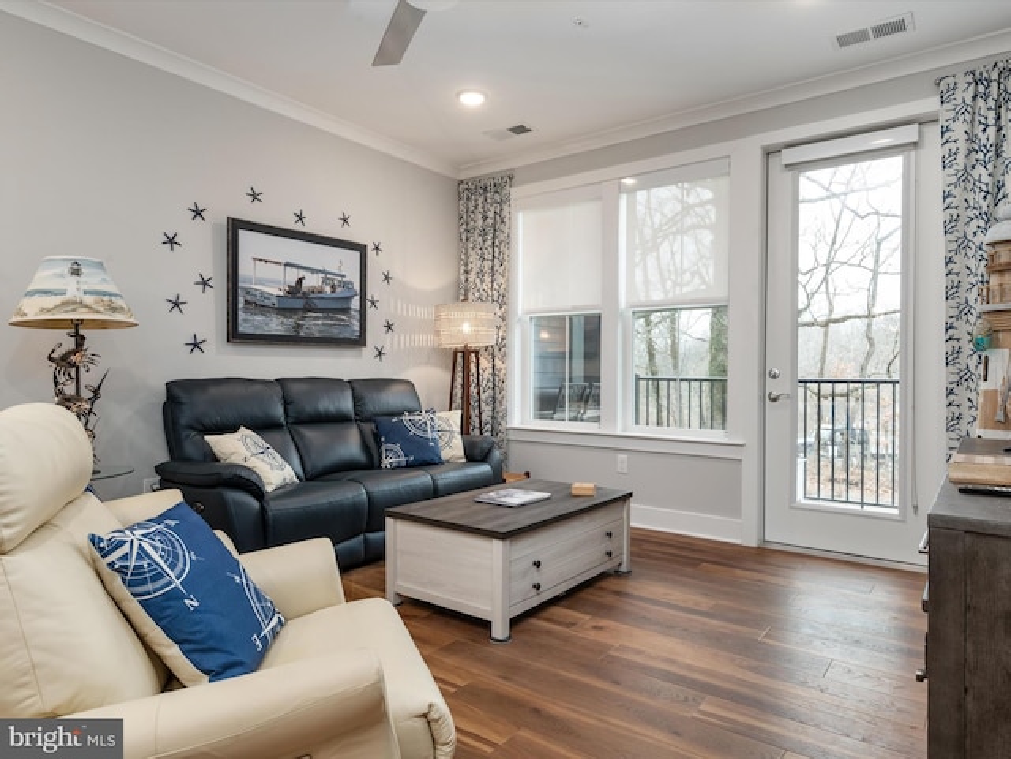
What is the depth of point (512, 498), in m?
3.137
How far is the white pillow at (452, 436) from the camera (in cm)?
429.3
